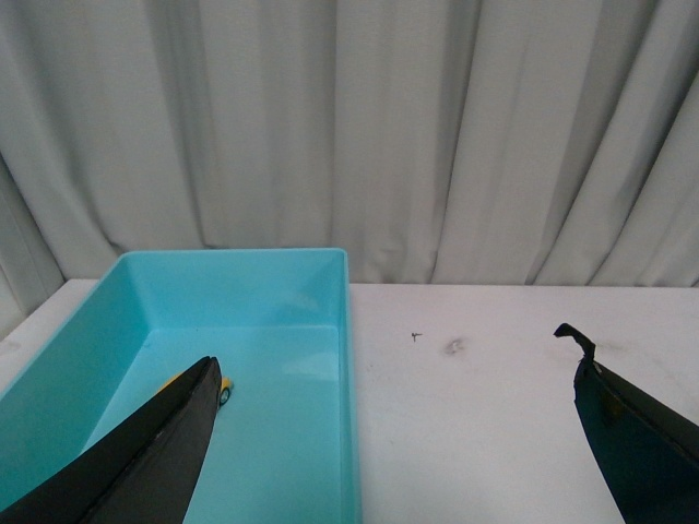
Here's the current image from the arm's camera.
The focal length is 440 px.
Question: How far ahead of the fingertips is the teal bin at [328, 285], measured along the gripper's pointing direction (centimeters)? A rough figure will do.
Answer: Still 33 cm.

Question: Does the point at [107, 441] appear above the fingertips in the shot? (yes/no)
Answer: No.

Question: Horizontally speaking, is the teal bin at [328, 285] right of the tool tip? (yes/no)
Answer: no

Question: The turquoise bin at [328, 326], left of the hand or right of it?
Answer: Left, as far as I can tell.

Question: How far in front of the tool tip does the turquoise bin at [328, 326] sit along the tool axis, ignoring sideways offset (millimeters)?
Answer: Looks like 331 mm.

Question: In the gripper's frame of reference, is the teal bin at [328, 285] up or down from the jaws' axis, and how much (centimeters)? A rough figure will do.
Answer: The up/down move of the end effector in its own frame that lines it up with the teal bin at [328, 285] is 19 cm down.

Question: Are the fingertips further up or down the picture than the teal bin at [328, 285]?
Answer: In the picture, the fingertips appear further down.

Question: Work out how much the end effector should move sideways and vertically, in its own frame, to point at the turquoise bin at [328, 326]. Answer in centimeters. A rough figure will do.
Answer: Shift 3 cm to the left and 25 cm down.

